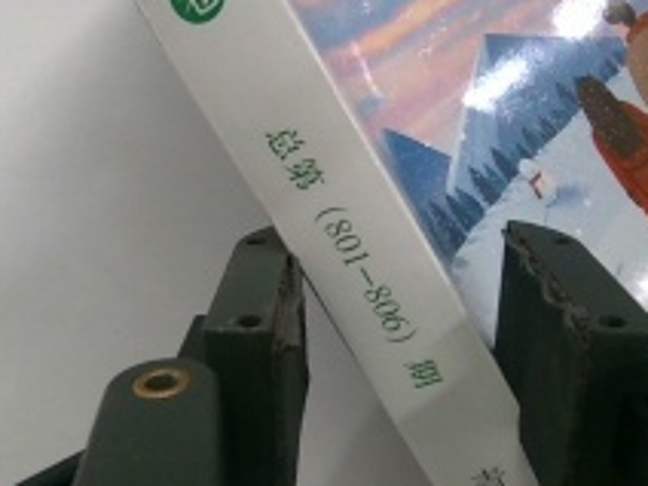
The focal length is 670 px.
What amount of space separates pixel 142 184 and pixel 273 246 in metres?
0.11

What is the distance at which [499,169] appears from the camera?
13.4 centimetres

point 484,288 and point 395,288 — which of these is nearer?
point 395,288

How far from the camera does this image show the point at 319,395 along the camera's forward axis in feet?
0.51

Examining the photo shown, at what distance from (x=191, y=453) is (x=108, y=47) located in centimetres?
20.3

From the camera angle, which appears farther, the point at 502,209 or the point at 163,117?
the point at 163,117

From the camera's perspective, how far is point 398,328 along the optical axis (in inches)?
3.82

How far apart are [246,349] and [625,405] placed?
0.04 meters

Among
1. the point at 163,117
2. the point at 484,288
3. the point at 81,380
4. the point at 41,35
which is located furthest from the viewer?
the point at 41,35

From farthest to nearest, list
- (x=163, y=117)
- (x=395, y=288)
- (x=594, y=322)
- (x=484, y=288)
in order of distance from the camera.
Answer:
(x=163, y=117)
(x=484, y=288)
(x=395, y=288)
(x=594, y=322)

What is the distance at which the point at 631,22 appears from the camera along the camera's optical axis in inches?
6.92

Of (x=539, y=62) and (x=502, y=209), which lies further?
(x=539, y=62)

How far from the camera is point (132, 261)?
0.18 m

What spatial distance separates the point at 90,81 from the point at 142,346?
104mm

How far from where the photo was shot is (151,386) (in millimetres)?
75

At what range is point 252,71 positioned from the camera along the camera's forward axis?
0.309 feet

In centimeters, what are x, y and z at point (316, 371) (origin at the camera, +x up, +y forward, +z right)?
(-3.1, 16.0, -0.2)

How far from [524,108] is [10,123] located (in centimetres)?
15.2

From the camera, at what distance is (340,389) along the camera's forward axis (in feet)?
0.52

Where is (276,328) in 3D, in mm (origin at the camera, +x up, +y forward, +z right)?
(-11, 81, -6)

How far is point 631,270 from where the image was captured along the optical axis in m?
0.15

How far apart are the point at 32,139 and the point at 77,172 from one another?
0.067ft

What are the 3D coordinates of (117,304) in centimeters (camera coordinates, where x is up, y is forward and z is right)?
(-1.6, 16.9, -5.2)
